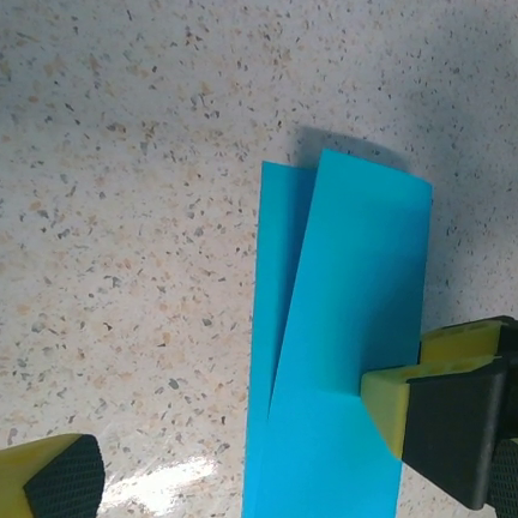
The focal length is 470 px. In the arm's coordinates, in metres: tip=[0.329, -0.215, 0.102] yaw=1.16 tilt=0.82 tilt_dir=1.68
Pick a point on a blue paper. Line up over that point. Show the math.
Blue paper: at (320, 509)
Going straight down, the gripper lands at: (117, 367)
Error right in the image ~ 0.093 m
Error up in the image ~ -0.087 m
Image right, in the arm's axes = (cos(yaw), sin(yaw)) = (cos(1.16), sin(1.16)) = (0.399, 0.917)
Image up, in the arm's axes = (-sin(yaw), cos(yaw)) = (-0.917, 0.399)
Move = error right * image right + error up * image up = 0.093 * (0.399, 0.917) + (-0.087) * (-0.917, 0.399) = (0.117, 0.051) m
New position = tip + move = (0.329, -0.215) + (0.117, 0.051) = (0.446, -0.164) m
Length of the move = sqrt(0.117**2 + 0.051**2) = 0.128 m
Lined up already (within 0.02 m)? 0.128 >= 0.02, so no
